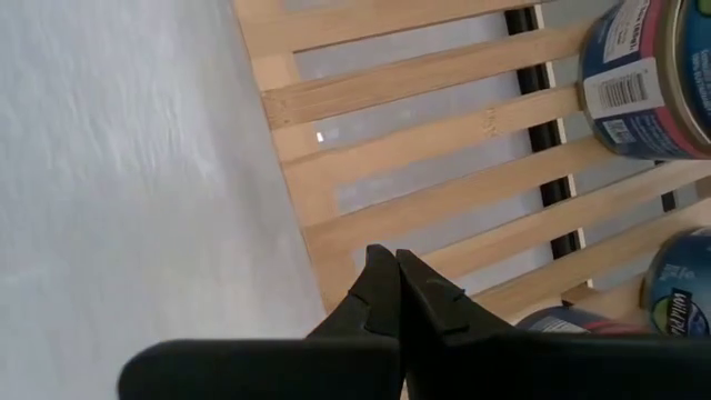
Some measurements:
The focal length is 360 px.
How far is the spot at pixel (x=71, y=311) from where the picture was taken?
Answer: around 10.5 in
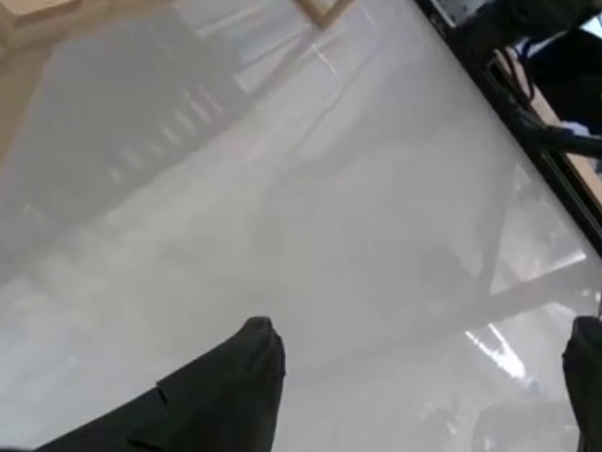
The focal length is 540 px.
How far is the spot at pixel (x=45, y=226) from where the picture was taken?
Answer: around 11.4 in
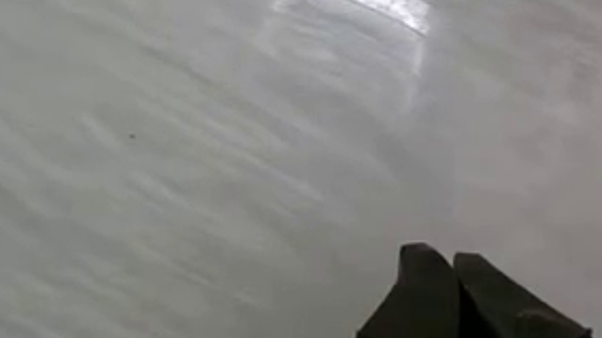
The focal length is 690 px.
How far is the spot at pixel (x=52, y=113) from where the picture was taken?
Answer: around 6.4 in
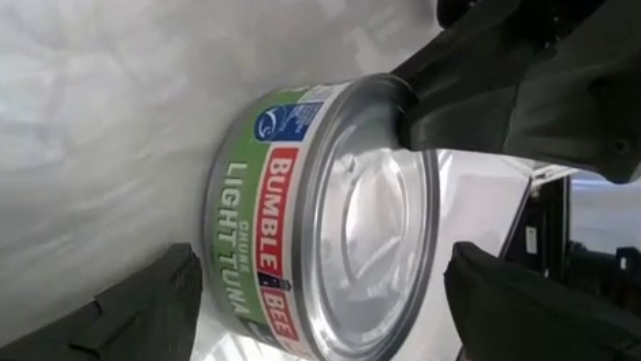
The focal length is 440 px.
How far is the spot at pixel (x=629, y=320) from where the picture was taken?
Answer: around 2.8 in
